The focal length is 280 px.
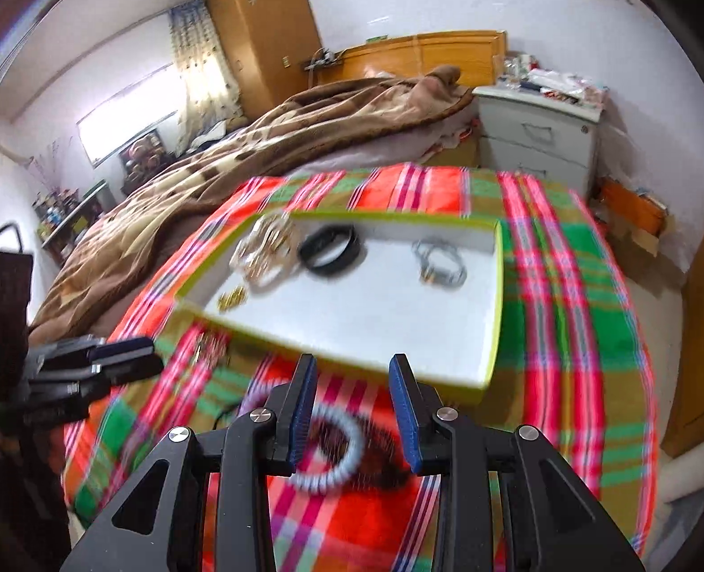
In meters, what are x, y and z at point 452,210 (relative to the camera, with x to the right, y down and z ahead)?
(0.111, -0.084, 0.283)

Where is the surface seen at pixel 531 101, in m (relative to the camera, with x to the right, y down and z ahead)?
(0.498, -0.517, 0.513)

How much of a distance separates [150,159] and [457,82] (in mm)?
2166

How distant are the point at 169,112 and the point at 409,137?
2.42m

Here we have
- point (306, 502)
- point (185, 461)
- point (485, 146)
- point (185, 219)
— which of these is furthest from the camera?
point (485, 146)

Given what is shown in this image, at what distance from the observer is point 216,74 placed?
1707 millimetres

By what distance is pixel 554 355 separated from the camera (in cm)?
14.8

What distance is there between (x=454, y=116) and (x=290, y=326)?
0.82m

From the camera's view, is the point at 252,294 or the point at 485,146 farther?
the point at 485,146

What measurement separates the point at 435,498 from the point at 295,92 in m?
2.21

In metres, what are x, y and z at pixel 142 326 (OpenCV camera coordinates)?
(-0.260, 0.048, 0.266)

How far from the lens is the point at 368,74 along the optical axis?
4.366 feet

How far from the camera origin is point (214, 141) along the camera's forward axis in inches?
74.47

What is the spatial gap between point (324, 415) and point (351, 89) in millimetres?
1475

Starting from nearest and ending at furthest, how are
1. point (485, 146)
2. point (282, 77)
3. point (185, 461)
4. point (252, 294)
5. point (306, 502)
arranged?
point (185, 461) < point (306, 502) < point (252, 294) < point (485, 146) < point (282, 77)

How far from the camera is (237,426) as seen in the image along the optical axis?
0.07 m

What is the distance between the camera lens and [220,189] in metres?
0.55

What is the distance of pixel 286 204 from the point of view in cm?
38.8

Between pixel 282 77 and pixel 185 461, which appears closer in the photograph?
pixel 185 461

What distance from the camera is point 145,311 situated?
0.932 feet

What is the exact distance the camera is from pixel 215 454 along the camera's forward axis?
6.0cm

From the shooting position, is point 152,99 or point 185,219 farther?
point 152,99

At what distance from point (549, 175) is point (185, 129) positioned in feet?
8.35
